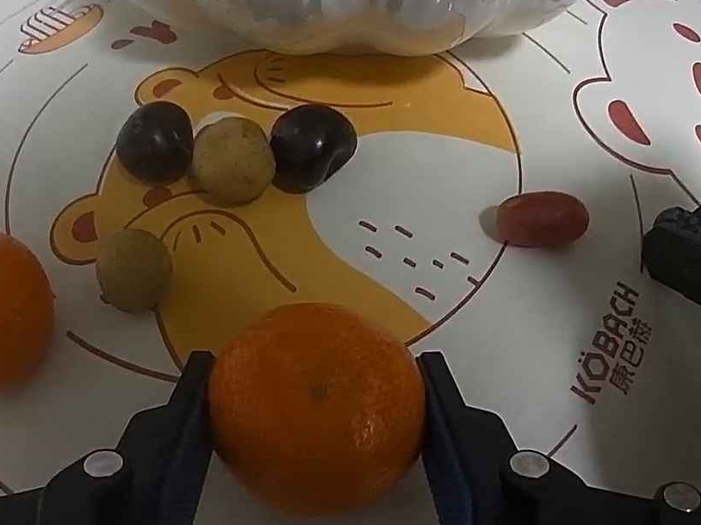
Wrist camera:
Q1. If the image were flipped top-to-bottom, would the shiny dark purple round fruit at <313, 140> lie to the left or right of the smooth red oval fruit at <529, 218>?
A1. Left.

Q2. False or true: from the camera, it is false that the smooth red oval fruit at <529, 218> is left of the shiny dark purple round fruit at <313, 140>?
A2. True.

